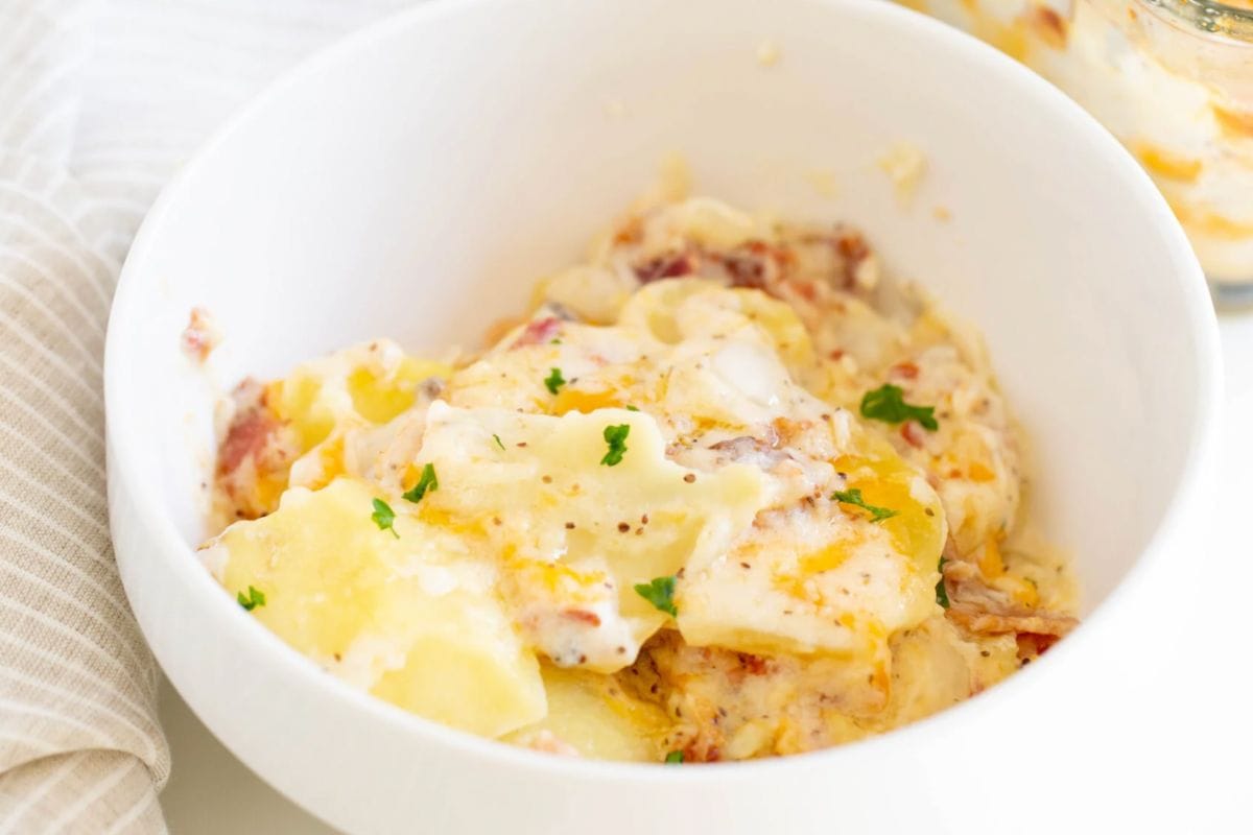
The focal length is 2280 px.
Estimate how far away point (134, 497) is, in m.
0.283
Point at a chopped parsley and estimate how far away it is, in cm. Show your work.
Location: (896, 407)
Edges: (863, 397), (939, 425)
Size in pixels = sqrt((939 - 863)^2 + (425 - 397)^2) = 81 px
True size ≈ 1.2 cm
Depth = focal length * true size / size in pixels = 2280 * 1.2 / 81 = 33.8 cm
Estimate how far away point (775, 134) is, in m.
0.374
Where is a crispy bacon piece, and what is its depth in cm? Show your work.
Location: (996, 607)
Edges: (945, 583), (1064, 635)
Size in pixels = sqrt((1064 - 945)^2 + (635 - 583)^2) = 130 px
True size ≈ 1.8 cm
Depth = focal length * true size / size in pixels = 2280 * 1.8 / 130 = 31.6 cm
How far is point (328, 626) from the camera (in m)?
0.281
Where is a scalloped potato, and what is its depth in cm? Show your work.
Location: (652, 504)
Edges: (207, 548), (1021, 492)
Size in pixels = sqrt((1021 - 207)^2 + (548 - 492)^2) = 816 px
True size ≈ 10.8 cm
Depth = focal length * true size / size in pixels = 2280 * 10.8 / 816 = 30.2 cm
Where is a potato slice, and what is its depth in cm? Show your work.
Location: (386, 606)
Edges: (236, 523), (544, 707)
Size in pixels = sqrt((544 - 236)^2 + (707 - 523)^2) = 359 px
True size ≈ 4.5 cm
Depth = focal length * true size / size in pixels = 2280 * 4.5 / 359 = 28.6 cm
